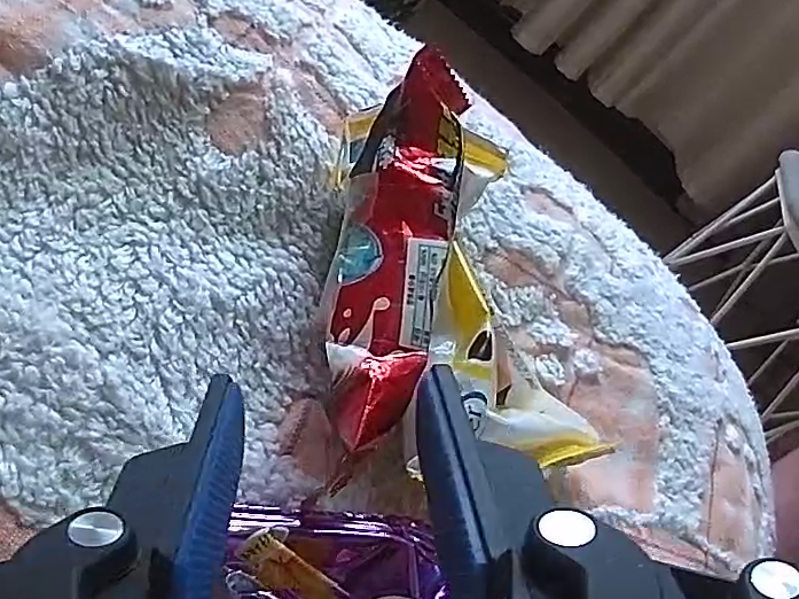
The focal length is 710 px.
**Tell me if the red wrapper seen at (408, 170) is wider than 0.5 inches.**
Yep.

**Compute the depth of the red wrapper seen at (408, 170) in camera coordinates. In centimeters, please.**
Depth: 15.4 centimeters.

